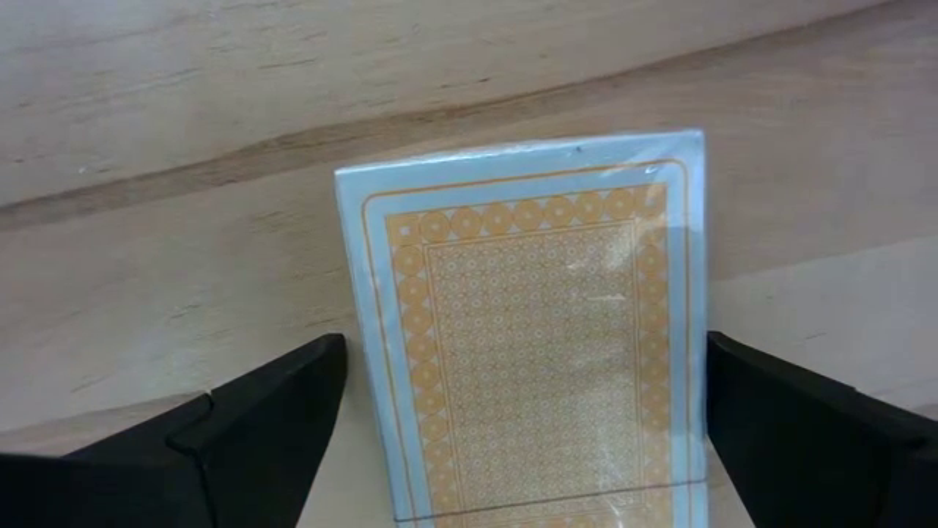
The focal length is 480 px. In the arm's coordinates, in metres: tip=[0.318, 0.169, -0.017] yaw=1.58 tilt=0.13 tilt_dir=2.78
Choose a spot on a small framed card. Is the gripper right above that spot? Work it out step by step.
Small framed card: pixel (525, 244)
Spot straight below the gripper: (517, 351)
Gap right in the image ≈ -0.002 m
Gap up in the image ≈ 0.029 m
Image right, in the arm's axes = (cos(yaw), sin(yaw)) = (cos(1.58), sin(1.58)) = (-0.009, 1.000)
Image up, in the arm's axes = (-sin(yaw), cos(yaw)) = (-1.000, -0.009)
Move = gap right · image right + gap up · image up = -0.002 · (-0.009, 1.000) + 0.029 · (-1.000, -0.009) = (-0.029, -0.002) m
New position = tip + move = (0.318, 0.169) + (-0.029, -0.002) = (0.289, 0.167) m
Length of the move = √((-0.029)² + (-0.002)²) = 0.029 m
Lined up (within 0.02 m)? 0.029 ≥ 0.02, so no
